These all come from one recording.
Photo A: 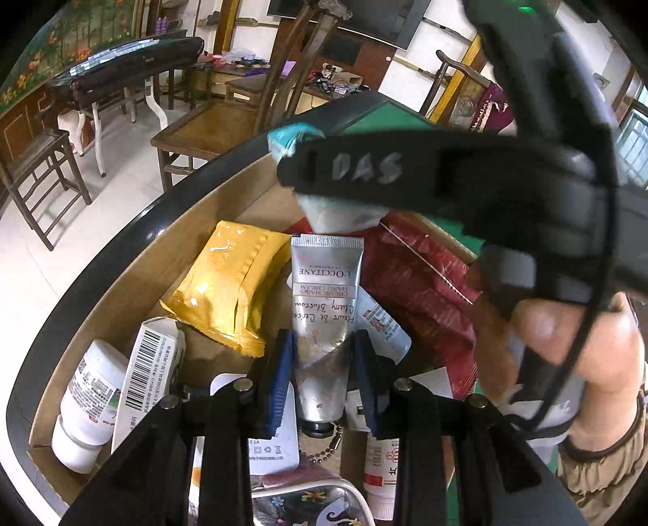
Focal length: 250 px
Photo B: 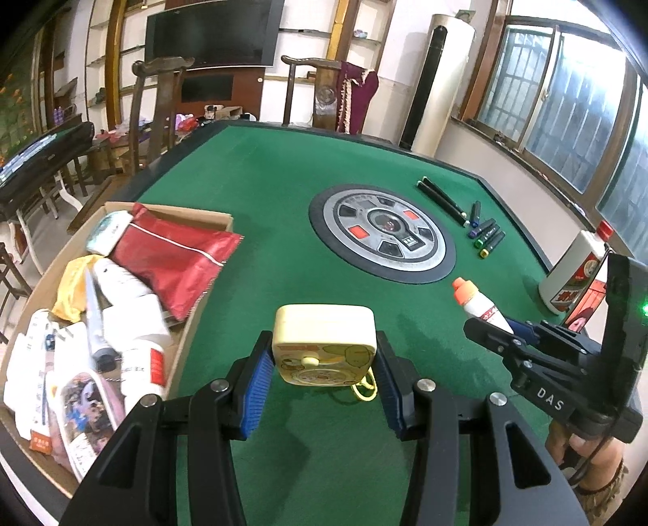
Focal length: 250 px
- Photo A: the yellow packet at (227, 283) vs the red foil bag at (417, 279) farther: The red foil bag.
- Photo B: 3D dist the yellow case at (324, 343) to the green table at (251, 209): 27.3 cm.
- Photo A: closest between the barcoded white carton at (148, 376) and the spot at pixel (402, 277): The barcoded white carton at (148, 376).
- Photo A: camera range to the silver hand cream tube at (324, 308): 12.2 cm.
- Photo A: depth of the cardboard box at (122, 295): 10.4 cm.
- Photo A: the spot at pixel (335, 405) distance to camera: 10.6 cm.
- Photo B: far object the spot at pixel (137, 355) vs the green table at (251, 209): The green table at (251, 209).
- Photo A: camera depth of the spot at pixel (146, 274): 11.7 cm.
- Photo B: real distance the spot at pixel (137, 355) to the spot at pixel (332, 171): 43.2 cm.
